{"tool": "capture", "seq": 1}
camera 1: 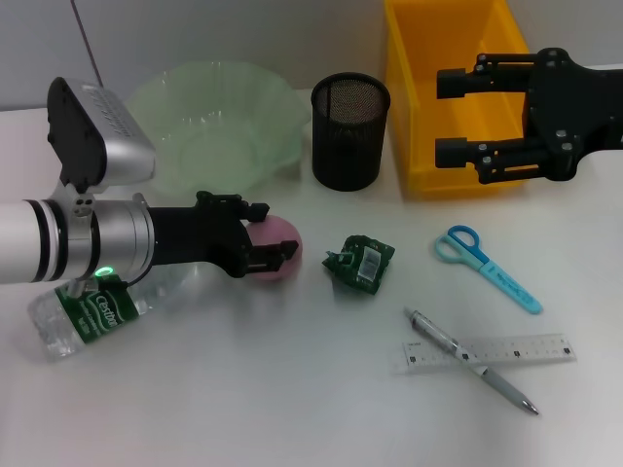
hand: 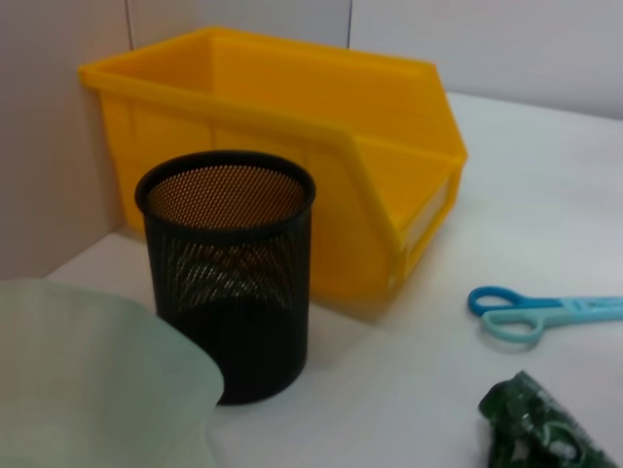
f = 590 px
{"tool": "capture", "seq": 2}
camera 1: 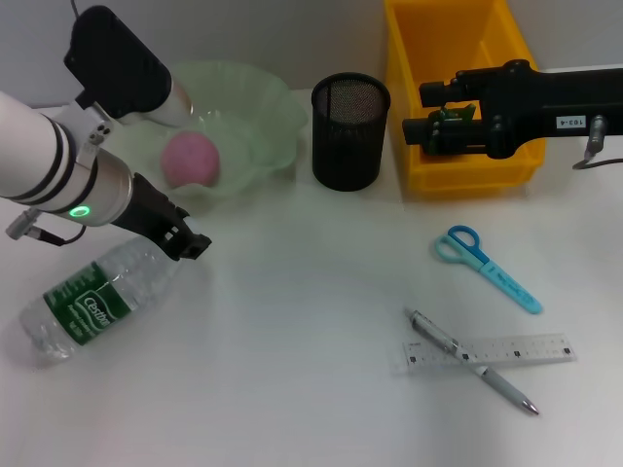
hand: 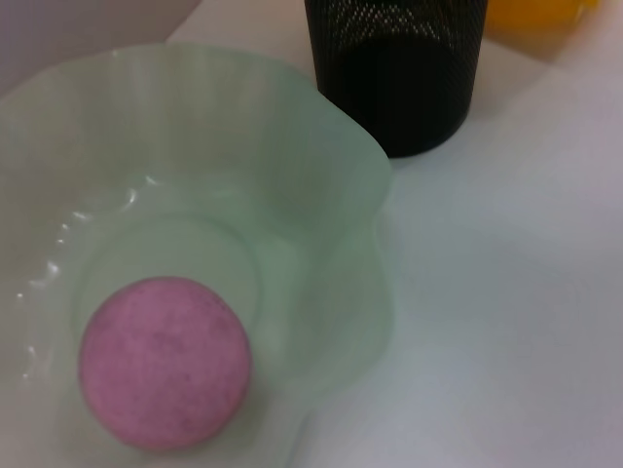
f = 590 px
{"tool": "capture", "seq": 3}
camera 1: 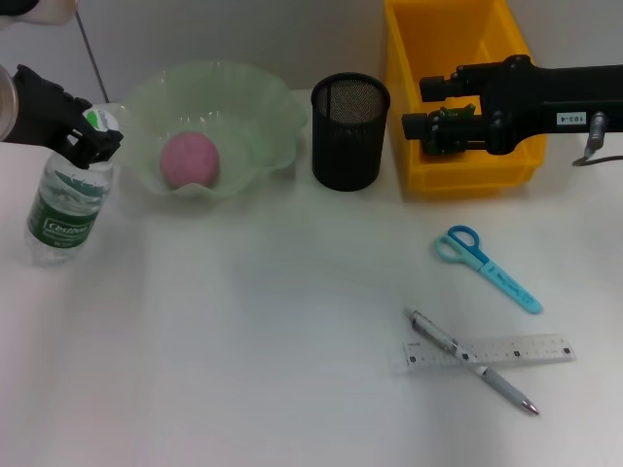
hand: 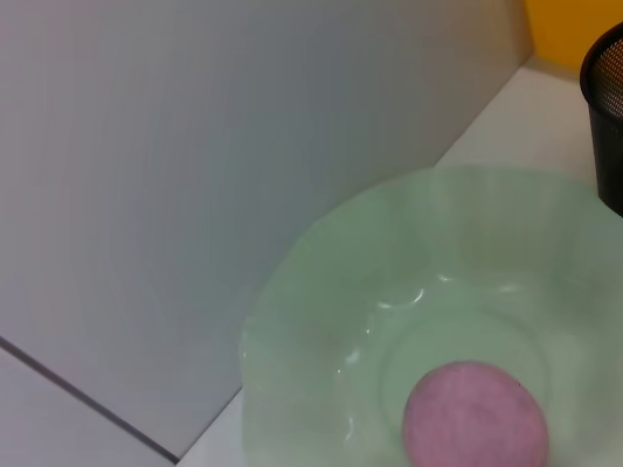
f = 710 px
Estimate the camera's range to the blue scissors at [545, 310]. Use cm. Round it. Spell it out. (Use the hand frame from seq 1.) thirty-five centimetres
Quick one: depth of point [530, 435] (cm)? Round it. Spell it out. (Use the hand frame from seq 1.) twenty-three centimetres
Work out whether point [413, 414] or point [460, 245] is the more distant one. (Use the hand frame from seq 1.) point [460, 245]
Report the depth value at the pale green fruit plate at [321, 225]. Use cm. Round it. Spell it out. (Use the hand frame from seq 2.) twenty-seven centimetres
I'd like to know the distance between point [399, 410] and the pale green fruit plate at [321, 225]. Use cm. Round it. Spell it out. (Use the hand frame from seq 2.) nine centimetres
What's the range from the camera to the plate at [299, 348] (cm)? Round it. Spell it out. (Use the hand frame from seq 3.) forty centimetres
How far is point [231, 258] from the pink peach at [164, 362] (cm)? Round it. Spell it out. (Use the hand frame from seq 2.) nine centimetres
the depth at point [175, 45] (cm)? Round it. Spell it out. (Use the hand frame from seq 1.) forty-three centimetres
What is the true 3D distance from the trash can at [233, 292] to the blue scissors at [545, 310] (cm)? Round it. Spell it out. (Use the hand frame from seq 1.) twenty centimetres
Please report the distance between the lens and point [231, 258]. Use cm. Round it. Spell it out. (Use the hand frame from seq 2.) twenty-nine centimetres
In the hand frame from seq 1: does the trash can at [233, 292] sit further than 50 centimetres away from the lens no
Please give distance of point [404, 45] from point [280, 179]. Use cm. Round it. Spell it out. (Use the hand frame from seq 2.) eight centimetres
